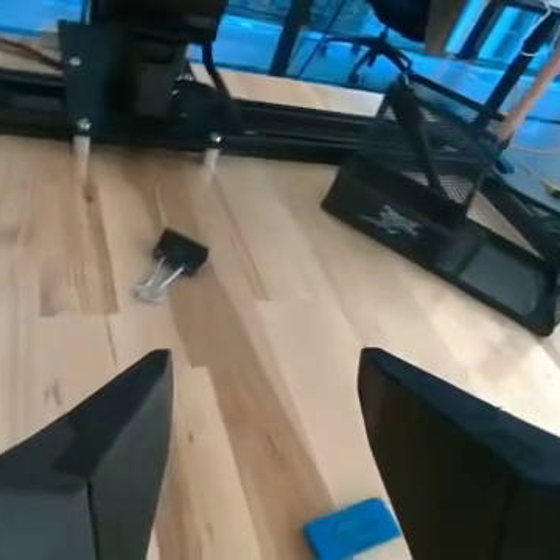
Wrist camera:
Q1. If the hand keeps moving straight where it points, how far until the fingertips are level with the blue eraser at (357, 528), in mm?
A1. Looks like 82mm.

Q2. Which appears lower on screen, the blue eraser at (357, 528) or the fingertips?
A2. In the 2D image, the blue eraser at (357, 528) appears lower than the fingertips.

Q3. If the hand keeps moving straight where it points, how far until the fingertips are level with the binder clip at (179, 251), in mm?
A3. Looks like 215mm.

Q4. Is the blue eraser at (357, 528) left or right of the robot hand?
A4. Going by the photo, right.

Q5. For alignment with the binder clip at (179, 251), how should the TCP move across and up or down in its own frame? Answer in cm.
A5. Move 4.1cm left and 4.1cm down.

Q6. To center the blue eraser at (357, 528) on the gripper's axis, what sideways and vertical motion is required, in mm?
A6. Move the gripper 49mm right and 134mm down.

